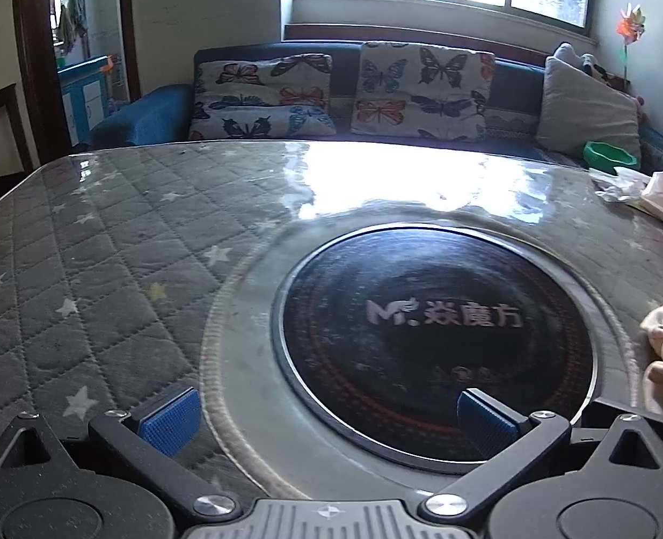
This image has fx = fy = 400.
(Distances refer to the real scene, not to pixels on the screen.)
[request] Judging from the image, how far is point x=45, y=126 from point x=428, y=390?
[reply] 2.77 m
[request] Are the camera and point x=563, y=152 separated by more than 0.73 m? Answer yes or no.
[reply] yes
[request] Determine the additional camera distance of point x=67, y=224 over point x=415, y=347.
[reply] 0.12 m
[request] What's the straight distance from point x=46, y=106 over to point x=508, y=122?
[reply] 2.70 m
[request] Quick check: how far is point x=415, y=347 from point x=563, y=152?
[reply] 1.81 m
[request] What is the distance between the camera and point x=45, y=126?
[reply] 1.97 m
